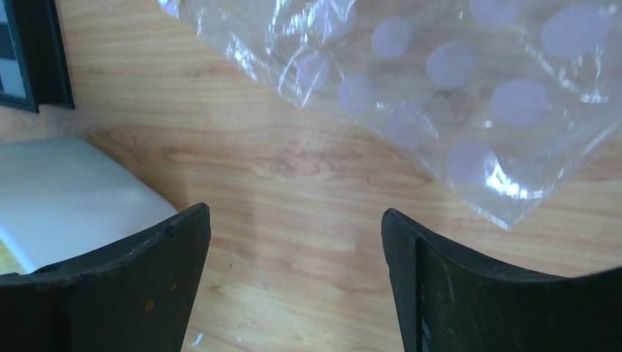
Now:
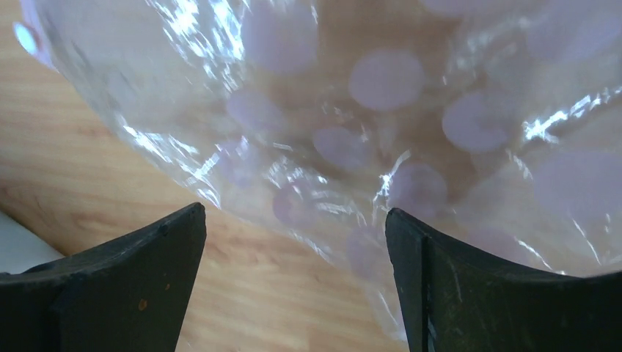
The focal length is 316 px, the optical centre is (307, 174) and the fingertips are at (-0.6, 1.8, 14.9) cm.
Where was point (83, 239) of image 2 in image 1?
[168, 171]
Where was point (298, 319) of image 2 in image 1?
[348, 220]
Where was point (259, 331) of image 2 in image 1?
[313, 238]
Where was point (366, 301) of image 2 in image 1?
[408, 195]
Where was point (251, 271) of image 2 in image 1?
[313, 180]
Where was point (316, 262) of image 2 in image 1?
[367, 164]
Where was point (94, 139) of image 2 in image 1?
[196, 80]
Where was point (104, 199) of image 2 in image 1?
[195, 131]
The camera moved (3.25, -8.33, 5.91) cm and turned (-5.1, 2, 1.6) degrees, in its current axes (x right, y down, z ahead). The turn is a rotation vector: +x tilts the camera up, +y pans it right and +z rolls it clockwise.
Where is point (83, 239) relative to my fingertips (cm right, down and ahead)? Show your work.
Same point in image 1: (168, 171)
Lens distortion: small
With the camera's turn undone = (168, 171) rotated by (5.1, -2, -1.6) degrees = (154, 147)
Shift in y = 147 - 239 = -92 px
Pixels from centre = 147 - 174 = -27 px
Depth = (focal length × move down - pixels from centre × move ahead) / shift = (316 × (-8.33) - (-27) × 5.91) / (-92) = (-2632.28 - (-159.57)) / (-92) = -2472.71 / (-92) = 26.9 cm
Right of the camera ≈ -19.4 cm
Down from the camera ≈ 5.6 cm
From the fingertips = (right, down, depth) - fingertips = (-19.4, 5.6, 26.9) - (-0.6, 1.8, 14.9) = (-18.8, 3.8, 12.0) cm
Between the fingers? no
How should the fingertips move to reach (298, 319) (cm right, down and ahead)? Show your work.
Same point in image 1: (348, 220)
Lens distortion: small
With the camera's turn undone = (348, 220) rotated by (5.1, -2, -1.6) degrees = (337, 190)
Shift in y = 190 - 319 = -129 px
Pixels from centre = 190 - 174 = 16 px
Depth = (focal length × move down - pixels from centre × move ahead) / shift = (316 × (-8.33) - 16 × 5.91) / (-129) = (-2632.28 - 94.56) / (-129) = -2726.84 / (-129) = 21.1 cm
Right of the camera = (x - centre x) × depth / focal length = (298 - 307) × 21.1 / 316 = -0.6 cm
Down from the camera = (y - centre y) × depth / focal length = (319 - 174) × 21.1 / 316 = 9.7 cm
From the fingertips = (right, down, depth) - fingertips = (-0.6, 9.7, 21.1) - (-0.6, 1.8, 14.9) = (0.0, 7.9, 6.2) cm
Between the fingers? no
